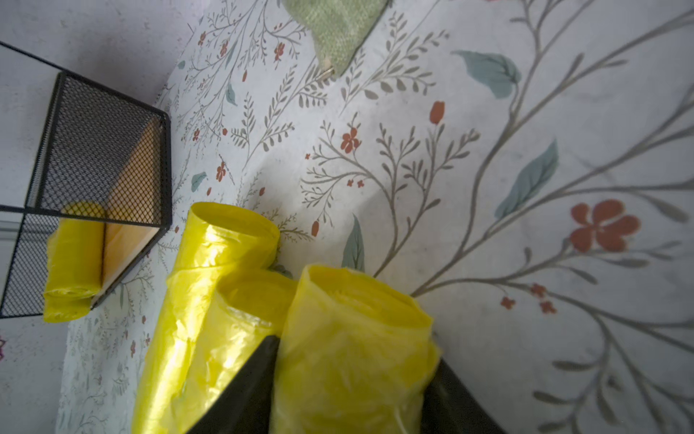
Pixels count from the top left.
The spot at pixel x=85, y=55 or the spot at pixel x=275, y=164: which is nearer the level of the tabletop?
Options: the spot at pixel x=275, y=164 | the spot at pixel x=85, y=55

the spot at pixel x=275, y=164

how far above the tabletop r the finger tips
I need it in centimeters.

2.4 centimetres

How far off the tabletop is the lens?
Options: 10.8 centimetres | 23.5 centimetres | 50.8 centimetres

10.8 centimetres

